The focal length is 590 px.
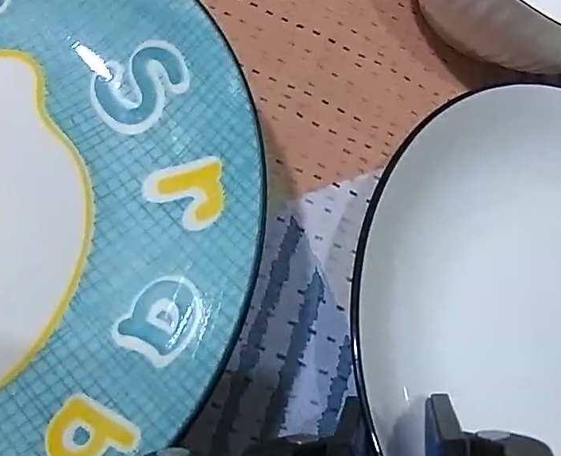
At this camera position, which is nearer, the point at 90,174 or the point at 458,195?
the point at 90,174

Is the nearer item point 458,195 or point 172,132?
point 172,132

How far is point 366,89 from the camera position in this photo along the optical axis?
0.717ft

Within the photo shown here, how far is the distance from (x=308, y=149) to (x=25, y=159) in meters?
0.092

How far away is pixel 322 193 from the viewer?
194 mm

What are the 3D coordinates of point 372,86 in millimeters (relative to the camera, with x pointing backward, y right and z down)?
(-220, 34, -55)

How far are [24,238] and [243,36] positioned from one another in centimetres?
10.8

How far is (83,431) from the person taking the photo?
13.5 centimetres

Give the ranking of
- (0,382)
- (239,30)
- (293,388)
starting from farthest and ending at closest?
1. (239,30)
2. (293,388)
3. (0,382)

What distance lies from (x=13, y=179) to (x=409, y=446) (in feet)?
0.438

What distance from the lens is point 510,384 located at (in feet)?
0.602

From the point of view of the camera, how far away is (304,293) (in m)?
0.178

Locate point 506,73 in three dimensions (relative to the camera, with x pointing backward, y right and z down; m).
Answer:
(-0.246, 0.099, -0.071)

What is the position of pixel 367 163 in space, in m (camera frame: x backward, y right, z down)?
(-0.204, 0.030, -0.023)

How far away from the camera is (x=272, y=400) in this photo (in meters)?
0.162

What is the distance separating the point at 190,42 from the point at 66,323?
0.086 meters

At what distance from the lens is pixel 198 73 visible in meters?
0.166

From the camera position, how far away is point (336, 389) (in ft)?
0.557

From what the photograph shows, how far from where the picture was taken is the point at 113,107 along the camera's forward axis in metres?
0.172

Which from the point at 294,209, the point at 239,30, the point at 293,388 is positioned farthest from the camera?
the point at 239,30

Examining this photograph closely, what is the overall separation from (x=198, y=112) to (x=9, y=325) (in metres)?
0.078

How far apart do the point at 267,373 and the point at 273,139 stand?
77 mm
